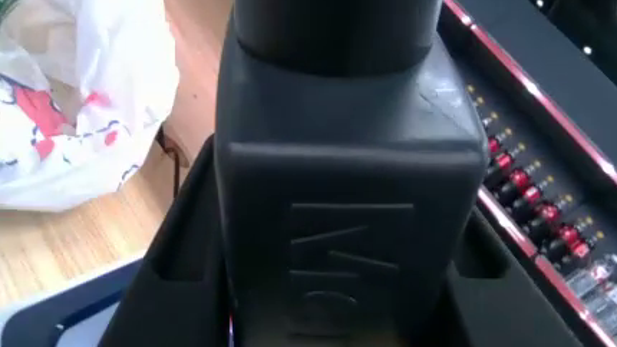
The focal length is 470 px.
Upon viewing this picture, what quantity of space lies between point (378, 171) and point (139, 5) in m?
0.35

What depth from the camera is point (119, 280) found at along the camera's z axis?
0.589 ft

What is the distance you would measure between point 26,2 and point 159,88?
0.388 ft

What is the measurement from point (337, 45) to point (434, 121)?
1.7 centimetres

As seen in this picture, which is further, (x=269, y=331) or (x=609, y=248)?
(x=609, y=248)

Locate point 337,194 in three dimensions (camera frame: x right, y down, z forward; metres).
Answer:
(0.004, 0.003, 0.063)

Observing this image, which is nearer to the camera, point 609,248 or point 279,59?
point 279,59

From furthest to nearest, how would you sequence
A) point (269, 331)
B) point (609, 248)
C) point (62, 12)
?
point (609, 248), point (62, 12), point (269, 331)

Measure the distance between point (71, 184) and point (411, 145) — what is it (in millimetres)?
240

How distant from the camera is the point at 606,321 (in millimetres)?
1879

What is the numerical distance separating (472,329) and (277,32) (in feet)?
0.18

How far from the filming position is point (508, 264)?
0.09 meters

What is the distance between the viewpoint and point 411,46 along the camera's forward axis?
0.07 m

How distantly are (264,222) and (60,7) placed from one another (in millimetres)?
357

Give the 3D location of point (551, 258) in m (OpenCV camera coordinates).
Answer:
(0.986, 0.348, 1.964)

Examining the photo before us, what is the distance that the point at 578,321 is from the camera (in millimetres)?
1873

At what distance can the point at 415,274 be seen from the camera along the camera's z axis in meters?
0.07

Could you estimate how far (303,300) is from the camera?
0.258 ft

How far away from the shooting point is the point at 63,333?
0.479ft

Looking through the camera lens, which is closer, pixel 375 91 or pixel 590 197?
pixel 375 91

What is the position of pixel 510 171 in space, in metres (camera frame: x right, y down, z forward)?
(0.857, -0.008, 2.044)

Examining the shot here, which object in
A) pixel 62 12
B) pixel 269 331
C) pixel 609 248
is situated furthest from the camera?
pixel 609 248

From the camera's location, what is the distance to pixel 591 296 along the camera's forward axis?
1.90 m
